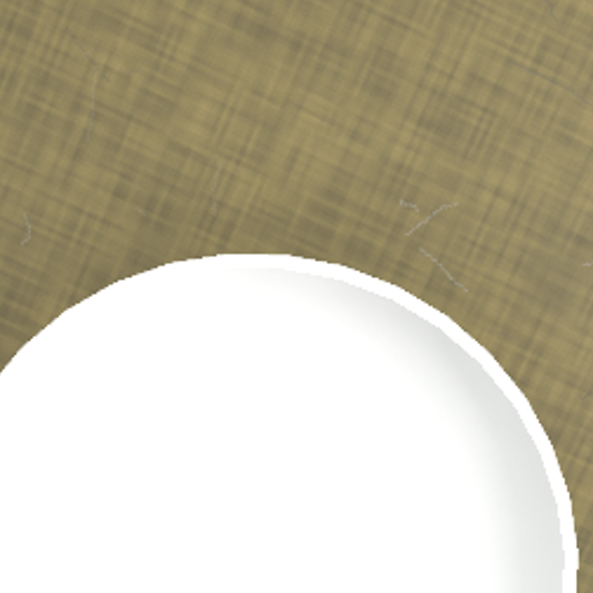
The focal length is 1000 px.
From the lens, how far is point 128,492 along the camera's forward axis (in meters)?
0.255

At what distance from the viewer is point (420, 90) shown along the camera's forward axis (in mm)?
250

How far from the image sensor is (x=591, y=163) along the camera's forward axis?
24.6 cm

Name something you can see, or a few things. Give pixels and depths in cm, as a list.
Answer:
- bowl (255, 563): 25.2 cm

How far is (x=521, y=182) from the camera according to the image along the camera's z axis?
0.813ft

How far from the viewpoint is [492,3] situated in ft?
0.813

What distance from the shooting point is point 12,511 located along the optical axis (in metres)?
0.244
